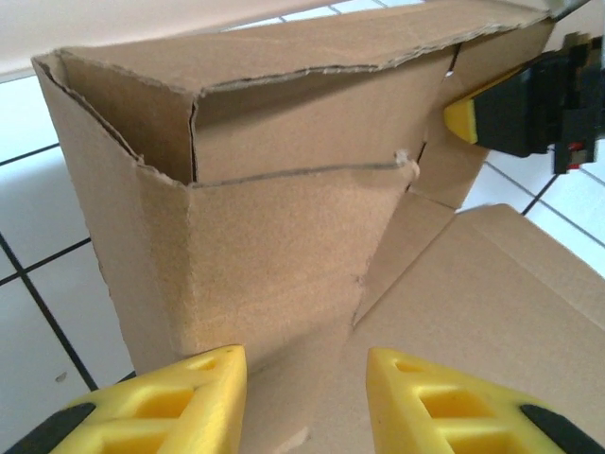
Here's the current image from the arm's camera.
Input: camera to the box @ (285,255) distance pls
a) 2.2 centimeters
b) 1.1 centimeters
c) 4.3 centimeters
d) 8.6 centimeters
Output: d
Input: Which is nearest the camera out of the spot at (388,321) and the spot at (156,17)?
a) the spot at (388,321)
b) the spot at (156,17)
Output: a
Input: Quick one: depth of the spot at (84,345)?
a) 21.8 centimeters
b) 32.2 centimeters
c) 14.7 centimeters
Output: a
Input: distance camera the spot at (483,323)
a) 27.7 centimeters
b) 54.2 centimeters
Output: a
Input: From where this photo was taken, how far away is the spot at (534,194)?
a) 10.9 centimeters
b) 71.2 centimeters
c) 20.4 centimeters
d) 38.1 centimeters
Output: d
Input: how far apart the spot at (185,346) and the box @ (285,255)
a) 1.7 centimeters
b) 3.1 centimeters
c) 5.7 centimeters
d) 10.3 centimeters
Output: b
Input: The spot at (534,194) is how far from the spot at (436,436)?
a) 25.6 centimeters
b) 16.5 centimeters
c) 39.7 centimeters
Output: c
